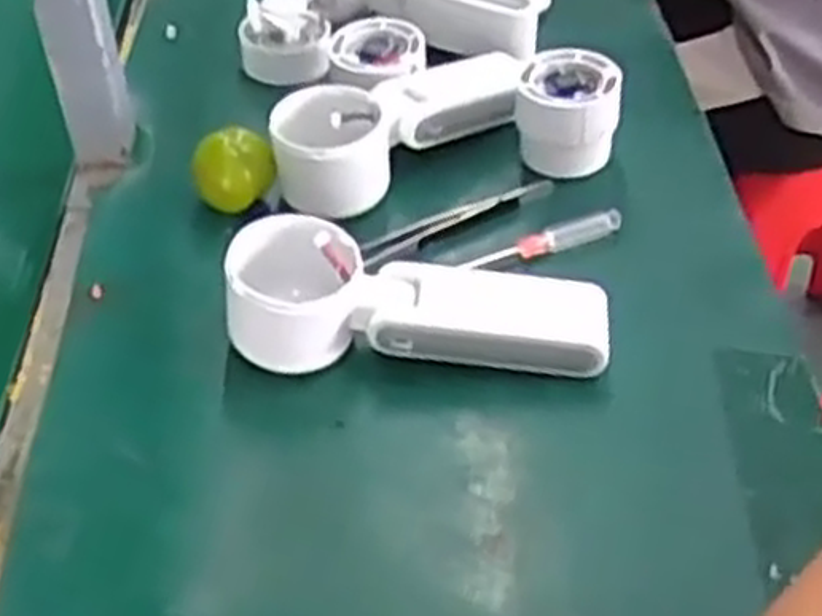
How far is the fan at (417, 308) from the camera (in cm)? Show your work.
Edge pixels: (226, 293), (608, 300)
True span ≈ 17.0 cm
Span in pixels = sqrt((608 - 226)^2 + (300 - 293)^2) = 382 px
Focal length ≈ 1170 px
Depth = focal length * true span / span in pixels = 1170 * 17.0 / 382 = 52.1 cm
